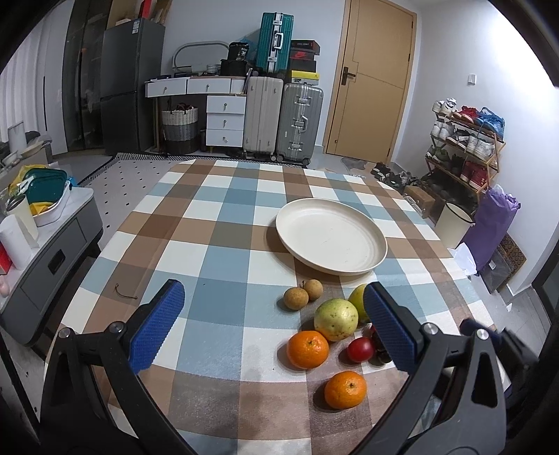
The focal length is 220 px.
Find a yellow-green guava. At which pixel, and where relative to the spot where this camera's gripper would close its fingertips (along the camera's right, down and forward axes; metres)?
(336, 319), offset (0.079, 0.090, 0.110)

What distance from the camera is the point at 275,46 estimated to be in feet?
5.589

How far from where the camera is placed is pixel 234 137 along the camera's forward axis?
229.3cm

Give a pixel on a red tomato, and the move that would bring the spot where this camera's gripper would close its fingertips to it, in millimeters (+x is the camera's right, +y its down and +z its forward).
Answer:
[361, 349], offset (114, 134, 96)

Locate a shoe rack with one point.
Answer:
(465,147)

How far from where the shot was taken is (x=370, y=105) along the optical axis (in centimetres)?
272.6

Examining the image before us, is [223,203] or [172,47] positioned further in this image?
[172,47]

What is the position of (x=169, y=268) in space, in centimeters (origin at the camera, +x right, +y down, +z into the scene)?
(-18.2, 8.4, 33.7)

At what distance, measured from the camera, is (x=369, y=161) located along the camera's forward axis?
3260mm

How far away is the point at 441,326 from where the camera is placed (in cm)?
27.8

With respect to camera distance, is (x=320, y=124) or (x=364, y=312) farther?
(x=320, y=124)

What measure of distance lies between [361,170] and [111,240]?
287.8 cm

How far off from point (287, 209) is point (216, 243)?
182 mm

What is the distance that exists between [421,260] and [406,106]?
348.0cm

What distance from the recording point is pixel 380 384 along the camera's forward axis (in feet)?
0.670

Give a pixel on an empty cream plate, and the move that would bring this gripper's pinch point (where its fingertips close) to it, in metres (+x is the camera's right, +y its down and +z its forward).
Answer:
(332,236), offset (0.131, 0.002, 0.336)

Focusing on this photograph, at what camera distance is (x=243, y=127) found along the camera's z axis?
7.276ft

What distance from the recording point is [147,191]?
163.0 cm

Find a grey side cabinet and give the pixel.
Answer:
[52,252]

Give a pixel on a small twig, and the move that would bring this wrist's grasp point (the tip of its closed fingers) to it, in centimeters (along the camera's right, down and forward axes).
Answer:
(127, 296), offset (-23.2, 8.8, 13.8)

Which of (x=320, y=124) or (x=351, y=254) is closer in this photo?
(x=351, y=254)

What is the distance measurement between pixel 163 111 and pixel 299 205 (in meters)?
2.480

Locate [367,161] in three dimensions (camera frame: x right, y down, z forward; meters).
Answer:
(1.557, -0.970, 3.246)
